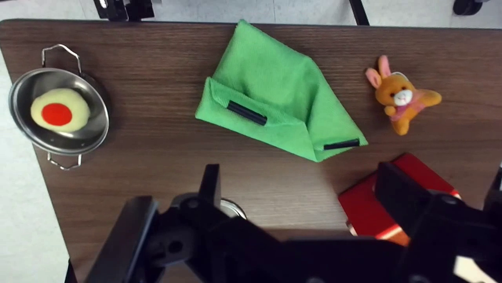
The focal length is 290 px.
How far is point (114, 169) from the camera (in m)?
0.383
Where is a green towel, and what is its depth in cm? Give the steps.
Position in the image: (274, 90)
Opposite edges: (217, 67), (357, 146)
Span in pixels = √((357 - 217)² + (146 - 67)²) = 161 px
True span ≈ 18.8 cm
Depth = focal length × true span / span in pixels = 290 × 18.8 / 161 = 33.9 cm
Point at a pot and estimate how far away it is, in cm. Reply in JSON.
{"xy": [58, 110], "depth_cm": 32.2}
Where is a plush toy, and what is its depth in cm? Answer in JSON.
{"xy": [404, 98], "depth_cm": 30.1}
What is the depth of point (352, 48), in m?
0.327
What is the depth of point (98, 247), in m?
0.443
